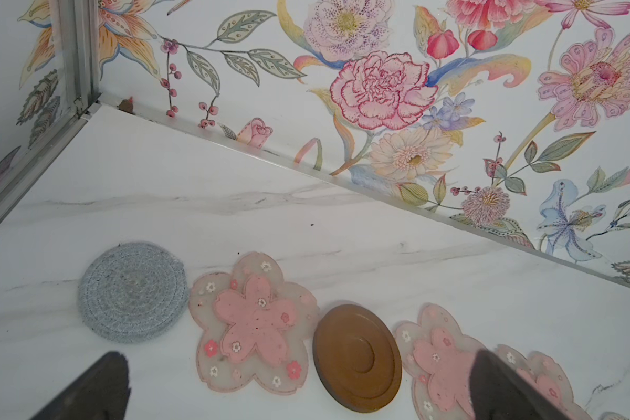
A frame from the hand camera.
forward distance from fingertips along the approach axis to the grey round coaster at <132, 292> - 22 centimetres
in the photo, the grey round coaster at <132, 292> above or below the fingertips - above
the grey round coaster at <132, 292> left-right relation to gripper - left
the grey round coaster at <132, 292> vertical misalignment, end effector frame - down: 19 centimetres
